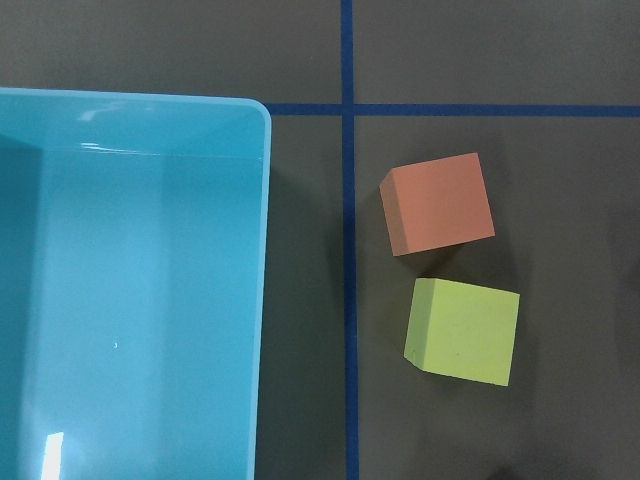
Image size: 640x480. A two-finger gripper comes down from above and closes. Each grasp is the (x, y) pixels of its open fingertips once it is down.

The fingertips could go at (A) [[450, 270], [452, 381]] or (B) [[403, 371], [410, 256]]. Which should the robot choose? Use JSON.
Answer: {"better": "A", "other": "blocked"}

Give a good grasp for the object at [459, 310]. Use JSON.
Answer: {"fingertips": [[454, 386], [458, 269]]}

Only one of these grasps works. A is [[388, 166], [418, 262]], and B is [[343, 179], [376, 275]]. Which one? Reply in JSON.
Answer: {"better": "A", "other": "misses"}

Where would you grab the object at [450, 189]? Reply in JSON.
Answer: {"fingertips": [[423, 155], [442, 261]]}

